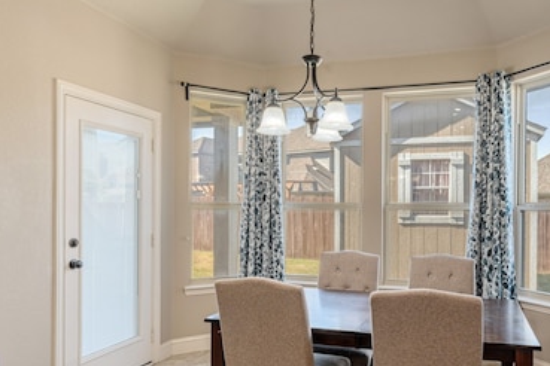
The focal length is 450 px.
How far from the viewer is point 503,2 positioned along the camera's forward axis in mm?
3209

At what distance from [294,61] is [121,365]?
117 inches

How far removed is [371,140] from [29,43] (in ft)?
8.46

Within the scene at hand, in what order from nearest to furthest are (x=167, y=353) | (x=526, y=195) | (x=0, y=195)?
(x=0, y=195), (x=526, y=195), (x=167, y=353)

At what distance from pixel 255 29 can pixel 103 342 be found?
9.37 ft

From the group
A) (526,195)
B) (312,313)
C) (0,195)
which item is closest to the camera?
(312,313)

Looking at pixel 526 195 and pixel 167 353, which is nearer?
pixel 526 195

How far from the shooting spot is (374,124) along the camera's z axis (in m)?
4.03

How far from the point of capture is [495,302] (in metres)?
2.46

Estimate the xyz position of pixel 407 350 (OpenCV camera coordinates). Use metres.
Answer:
(0.54, 0.69, 1.72)

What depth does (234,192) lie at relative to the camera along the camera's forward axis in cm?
449

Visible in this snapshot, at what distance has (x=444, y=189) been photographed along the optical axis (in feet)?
12.6

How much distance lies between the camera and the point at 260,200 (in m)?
4.26

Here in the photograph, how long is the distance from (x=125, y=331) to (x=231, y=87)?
2315mm

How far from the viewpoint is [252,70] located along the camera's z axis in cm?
446

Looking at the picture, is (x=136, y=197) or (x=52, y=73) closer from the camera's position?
(x=52, y=73)

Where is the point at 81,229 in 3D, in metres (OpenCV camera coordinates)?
(-1.29, 0.34, 3.32)

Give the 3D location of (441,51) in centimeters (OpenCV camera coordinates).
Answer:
(146, -115, 377)

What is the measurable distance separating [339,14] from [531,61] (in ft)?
5.33

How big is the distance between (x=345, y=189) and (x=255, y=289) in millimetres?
2469

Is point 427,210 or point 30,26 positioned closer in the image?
point 30,26

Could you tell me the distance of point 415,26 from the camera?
3.68 m

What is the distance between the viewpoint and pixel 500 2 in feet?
10.6
